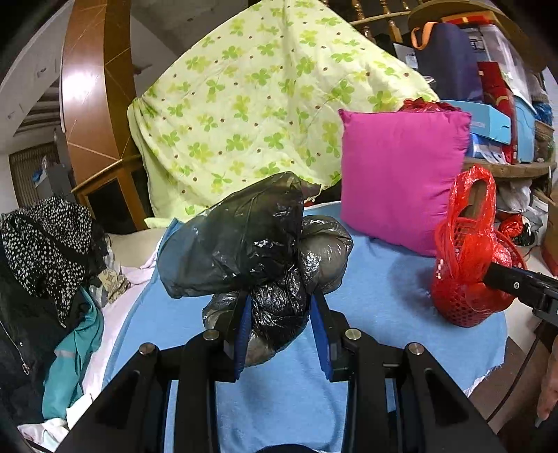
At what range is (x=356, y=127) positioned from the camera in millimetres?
513

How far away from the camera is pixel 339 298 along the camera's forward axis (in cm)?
43.2

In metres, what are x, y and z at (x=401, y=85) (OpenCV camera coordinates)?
(0.421, -0.528, 0.497)

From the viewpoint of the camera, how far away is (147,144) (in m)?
0.904

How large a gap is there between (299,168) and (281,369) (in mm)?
910

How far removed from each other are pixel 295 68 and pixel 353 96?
1.107 feet

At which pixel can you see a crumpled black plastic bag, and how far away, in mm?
(251, 240), 97 mm

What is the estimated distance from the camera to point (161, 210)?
107.9cm

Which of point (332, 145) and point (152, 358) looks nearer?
point (152, 358)

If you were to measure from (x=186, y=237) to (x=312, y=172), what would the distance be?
98.7cm

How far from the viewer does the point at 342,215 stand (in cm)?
68.4

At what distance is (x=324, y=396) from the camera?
0.260 meters

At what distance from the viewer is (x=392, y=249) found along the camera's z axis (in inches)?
21.04

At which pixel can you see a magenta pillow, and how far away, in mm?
[401, 178], 427 mm

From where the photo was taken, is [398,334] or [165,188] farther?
[165,188]

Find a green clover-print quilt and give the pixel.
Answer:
(262,105)

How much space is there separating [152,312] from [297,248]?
1.848 feet

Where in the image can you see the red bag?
[467, 244]

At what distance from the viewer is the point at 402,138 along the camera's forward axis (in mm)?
400

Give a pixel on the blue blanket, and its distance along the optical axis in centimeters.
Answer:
(384, 289), 42.6 centimeters

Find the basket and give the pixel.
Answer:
[457, 310]

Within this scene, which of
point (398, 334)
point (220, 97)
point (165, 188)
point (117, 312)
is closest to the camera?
point (398, 334)

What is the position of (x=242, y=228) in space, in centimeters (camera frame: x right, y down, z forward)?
(-1.7, -0.5, 9.7)
